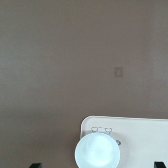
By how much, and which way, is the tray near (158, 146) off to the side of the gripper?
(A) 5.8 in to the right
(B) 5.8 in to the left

A

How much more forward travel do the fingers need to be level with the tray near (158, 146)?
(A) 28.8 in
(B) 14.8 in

B

